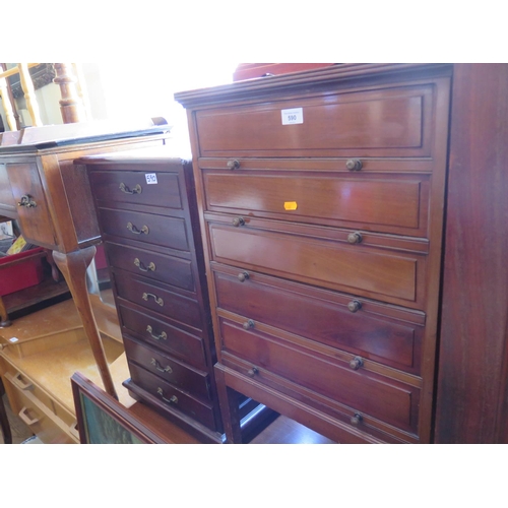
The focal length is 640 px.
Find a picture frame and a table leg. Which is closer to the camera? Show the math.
Picture frame: at (106, 417), depth ~ 139.2 cm
Table leg: at (83, 305), depth ~ 196.3 cm
Depths: 139.2 < 196.3
Closer: picture frame
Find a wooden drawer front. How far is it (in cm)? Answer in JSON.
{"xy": [324, 126], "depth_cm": 125.7}
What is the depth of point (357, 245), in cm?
128.9
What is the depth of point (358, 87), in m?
1.193
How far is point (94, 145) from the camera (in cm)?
190.3
